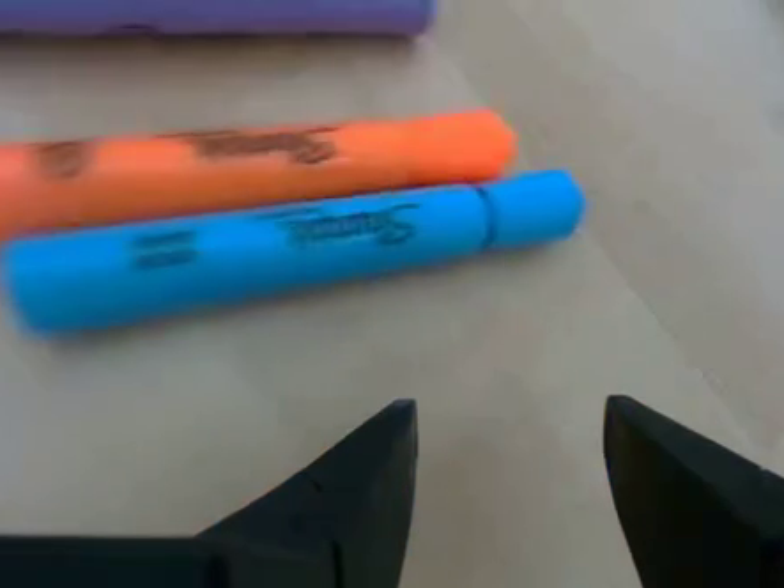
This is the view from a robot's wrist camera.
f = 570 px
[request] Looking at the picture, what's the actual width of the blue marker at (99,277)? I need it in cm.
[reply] Approx. 1.6 cm
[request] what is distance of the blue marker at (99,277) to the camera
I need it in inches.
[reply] Approx. 3.8 in
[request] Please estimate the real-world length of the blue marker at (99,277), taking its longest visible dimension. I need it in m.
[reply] Approx. 0.114 m
